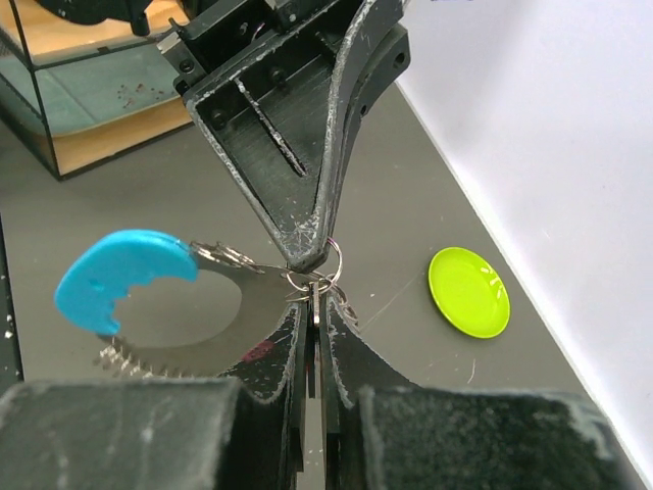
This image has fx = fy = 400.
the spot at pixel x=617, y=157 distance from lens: 57.3 cm
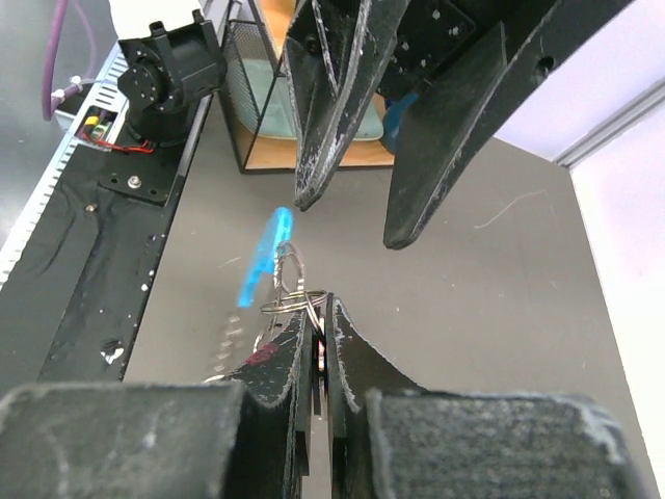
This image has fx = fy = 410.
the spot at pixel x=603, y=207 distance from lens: 78.8 cm
